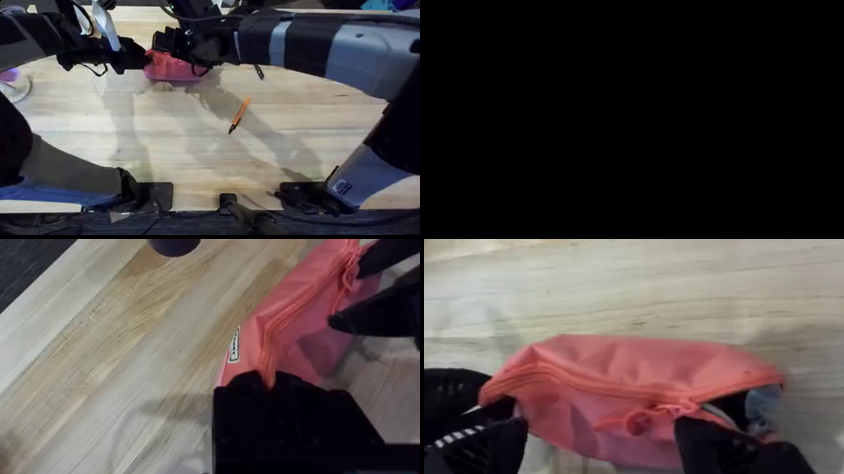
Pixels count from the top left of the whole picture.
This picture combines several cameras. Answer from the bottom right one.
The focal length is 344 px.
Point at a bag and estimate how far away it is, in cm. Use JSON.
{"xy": [634, 400], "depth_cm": 21.3}
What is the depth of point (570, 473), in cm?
32.5
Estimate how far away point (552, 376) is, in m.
0.235
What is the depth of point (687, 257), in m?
0.271
